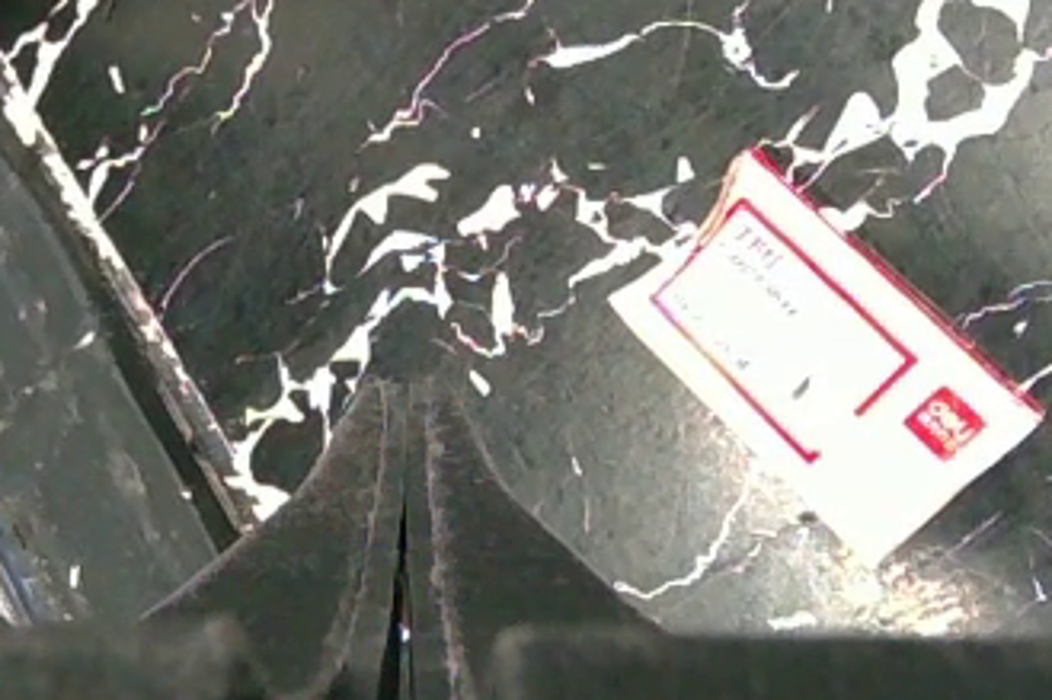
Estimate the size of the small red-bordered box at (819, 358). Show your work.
Real size ≈ 6.1 cm
Edges: (697, 244), (959, 489)
Apparent size = √((959 − 697)² + (489 − 244)²) = 359 px
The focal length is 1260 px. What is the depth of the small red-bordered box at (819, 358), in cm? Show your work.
Depth = focal length × real size ÷ apparent size = 1260 × 6.1 ÷ 359 = 21.4 cm
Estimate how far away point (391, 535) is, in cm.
9.7
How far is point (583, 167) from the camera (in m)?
0.256
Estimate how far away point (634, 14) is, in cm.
25.1
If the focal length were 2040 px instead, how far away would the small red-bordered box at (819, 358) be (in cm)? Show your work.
Depth = focal length × real size ÷ apparent size = 2040 × 6.1 ÷ 359 = 34.7 cm
